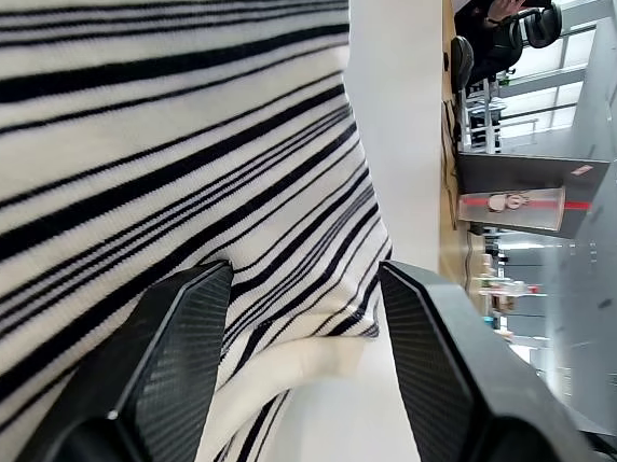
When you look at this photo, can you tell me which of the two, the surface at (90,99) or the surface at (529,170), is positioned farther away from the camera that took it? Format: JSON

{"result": "surface at (529,170)"}

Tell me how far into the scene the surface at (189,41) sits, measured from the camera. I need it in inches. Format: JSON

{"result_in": 3.4}

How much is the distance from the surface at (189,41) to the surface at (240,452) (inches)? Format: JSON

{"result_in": 5.0}

